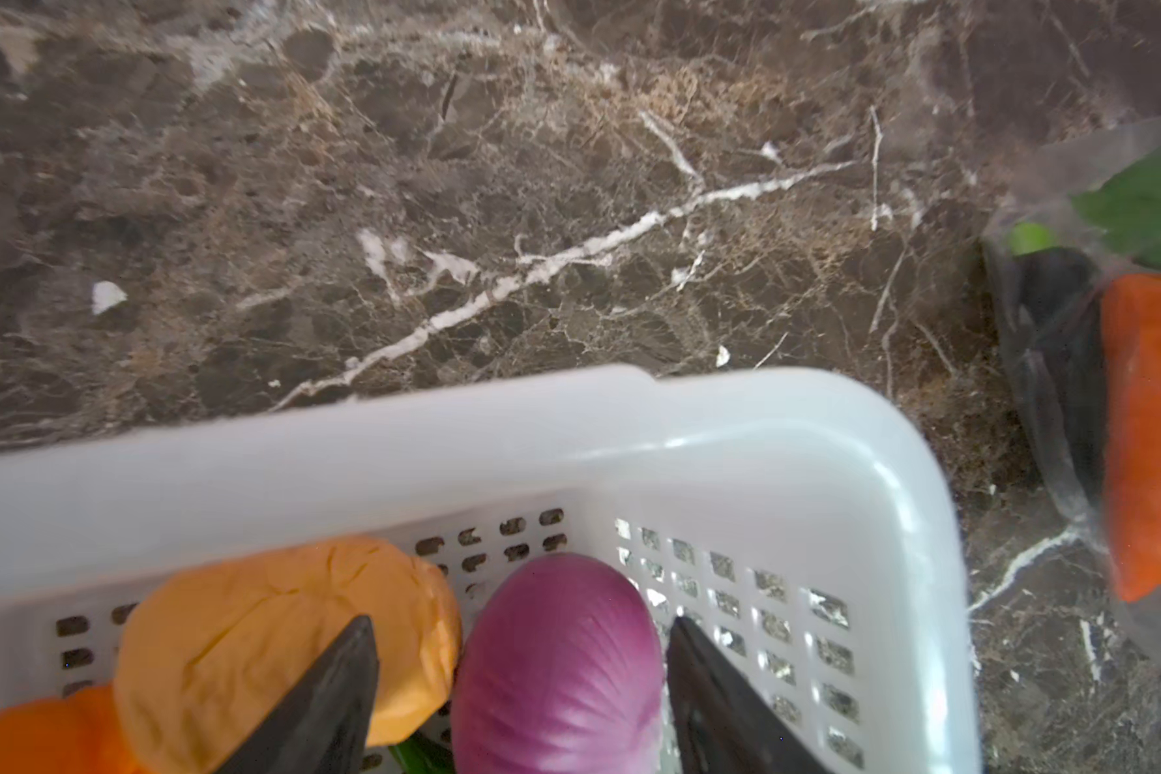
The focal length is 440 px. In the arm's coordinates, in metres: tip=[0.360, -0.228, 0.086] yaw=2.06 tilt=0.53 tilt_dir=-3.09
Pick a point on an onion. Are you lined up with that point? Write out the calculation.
Onion: at (560, 677)
Going straight down, the gripper lands at: (468, 536)
Error right in the picture ≈ 0.015 m
Error up in the picture ≈ -0.016 m
Picture right, in the arm's axes = (cos(yaw), sin(yaw)) = (cos(2.06), sin(2.06)) = (-0.470, 0.883)
Picture up, in the arm's axes = (-sin(yaw), cos(yaw)) = (-0.883, -0.470)
Move = error right × picture right + error up × picture up = 0.015 × (-0.470, 0.883) + (-0.016) × (-0.883, -0.470) = (0.007, 0.021) m
New position = tip + move = (0.360, -0.228) + (0.007, 0.021) = (0.367, -0.207) m
Distance to move = √(0.007² + 0.021²) = 0.022 m
Lined up (within 0.02 m)? 0.022 ≥ 0.02, so no
